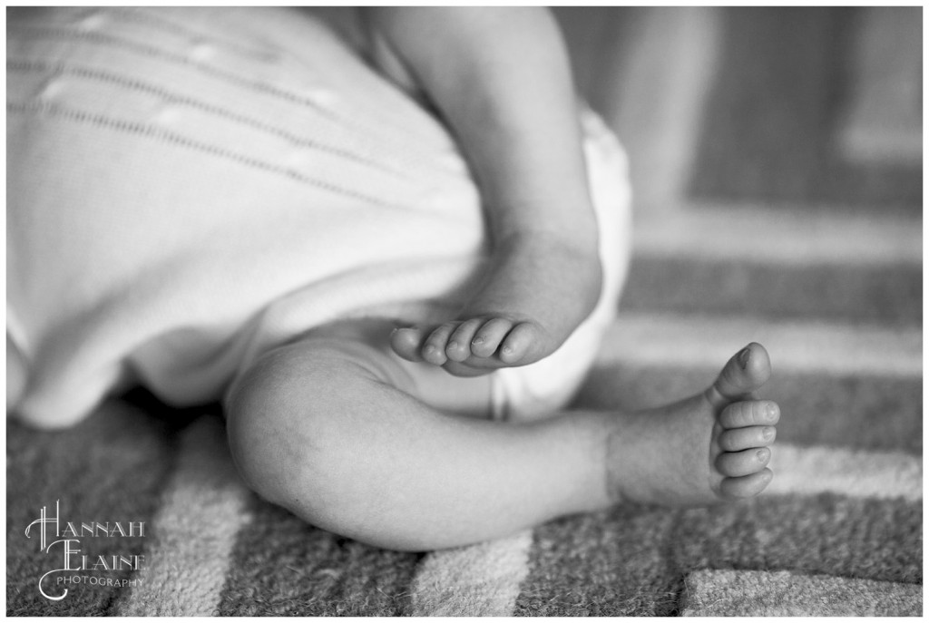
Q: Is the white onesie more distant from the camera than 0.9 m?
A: no
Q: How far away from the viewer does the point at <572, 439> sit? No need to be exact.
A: 0.41 m
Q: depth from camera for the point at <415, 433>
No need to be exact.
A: 0.39 m
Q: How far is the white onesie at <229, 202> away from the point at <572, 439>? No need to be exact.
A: 0.13 m
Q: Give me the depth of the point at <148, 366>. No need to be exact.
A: 0.45 m
